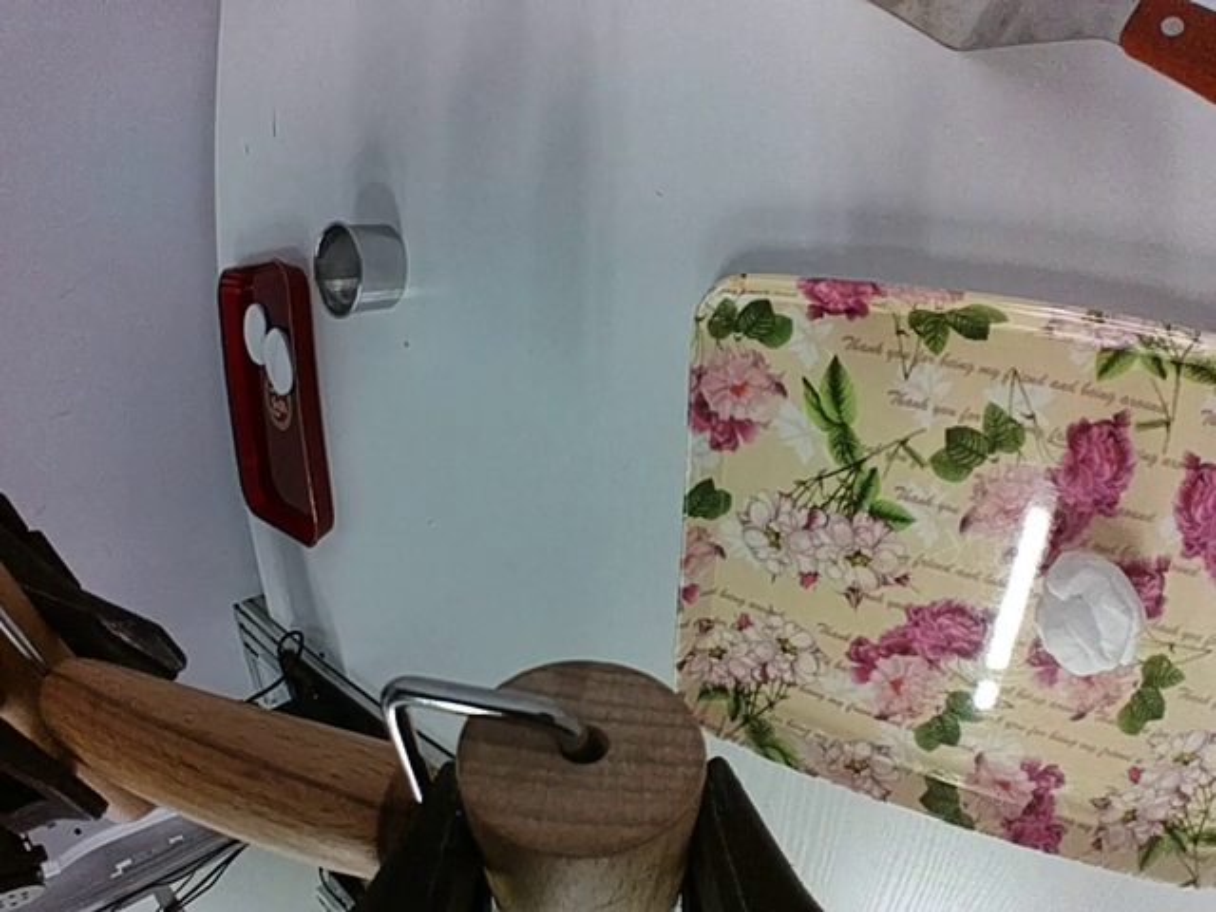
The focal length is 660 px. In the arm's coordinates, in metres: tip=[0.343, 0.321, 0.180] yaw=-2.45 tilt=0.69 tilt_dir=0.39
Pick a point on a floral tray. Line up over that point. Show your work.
Floral tray: pixel (905, 447)
Going straight down, the gripper lands at: (608, 784)
Gap right in the picture ≈ 0.002 m
Gap up in the picture ≈ 0.018 m
Picture right, in the arm's axes = (cos(yaw), sin(yaw)) = (cos(-2.45), sin(-2.45)) = (-0.770, -0.638)
Picture up, in the arm's axes = (-sin(yaw), cos(yaw)) = (0.638, -0.770)
Move = gap right × picture right + gap up × picture up = 0.002 × (-0.770, -0.638) + 0.018 × (0.638, -0.770) = (0.010, -0.015) m
Goal = tip + move = (0.343, 0.321) + (0.010, -0.015) = (0.353, 0.306) m
Distance to move = √(0.010² + (-0.015)²) = 0.018 m
Lined up before moving (within 0.02 m)? 0.018 < 0.02, so yes
